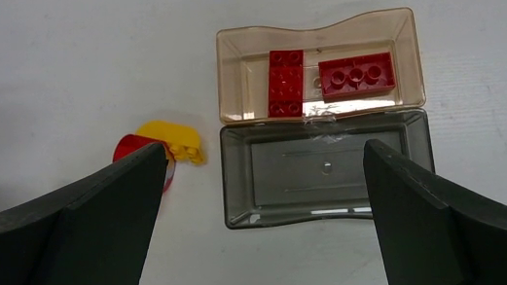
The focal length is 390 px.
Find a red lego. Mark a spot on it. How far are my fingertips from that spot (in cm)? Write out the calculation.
Where the fingertips would meet: at (263, 149), depth ≈ 14.9 cm
Red lego: at (354, 77), depth ≈ 34.1 cm
Ahead = object depth - fingertip depth = 34.1 - 14.9 = 19.2 cm
Right of the fingertips ≈ 7.4 cm
Down from the fingertips ≈ -3.9 cm
Total distance = sqrt(ahead^2 + right^2 + down^2) = sqrt(19.2^2 + 7.4^2 + (-3.9)^2) = 20.9 cm
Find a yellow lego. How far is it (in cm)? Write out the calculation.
Location: (183, 141)
Edge pixels: (149, 122), (204, 157)
Size in the image = sqrt((204 - 149)^2 + (157 - 122)^2) = 65 px
True size ≈ 6.0 cm
Distance from the camera = focal length * true size / size in the image = 390 * 6.0 / 65 = 36.0 cm
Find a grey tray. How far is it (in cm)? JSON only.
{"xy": [289, 172], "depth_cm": 35.5}
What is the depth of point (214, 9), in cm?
39.5
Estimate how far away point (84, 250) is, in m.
0.09
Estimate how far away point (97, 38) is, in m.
0.41
